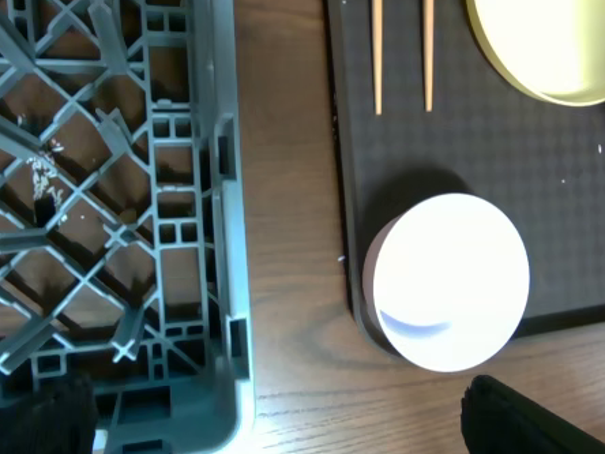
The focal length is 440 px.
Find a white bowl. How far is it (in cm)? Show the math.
Pixel: (446, 266)
Opposite edges: (382, 329), (520, 235)
Size in the image = √((520 - 382)² + (329 - 235)²) = 167 px
Actual size ≈ 11.6 cm
Distance from the camera = focal length · actual size / size in the image = 440 · 11.6 / 167 = 30.6 cm
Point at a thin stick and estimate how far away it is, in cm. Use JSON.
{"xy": [376, 22], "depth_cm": 32.2}
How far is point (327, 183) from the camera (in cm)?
32.2
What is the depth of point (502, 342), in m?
0.310
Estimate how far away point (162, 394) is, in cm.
27.1
